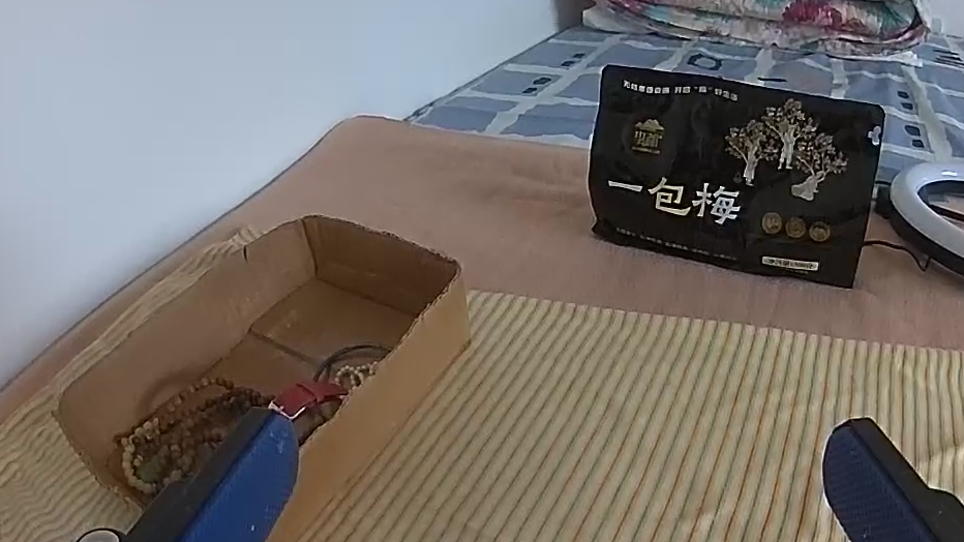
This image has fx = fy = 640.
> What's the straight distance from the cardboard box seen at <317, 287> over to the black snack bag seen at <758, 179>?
Straight line: 36.7 cm.
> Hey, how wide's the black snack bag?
roughly 14.7 cm
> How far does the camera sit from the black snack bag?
I'd say 48.6 cm.
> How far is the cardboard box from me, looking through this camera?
Depth: 49.5 cm.
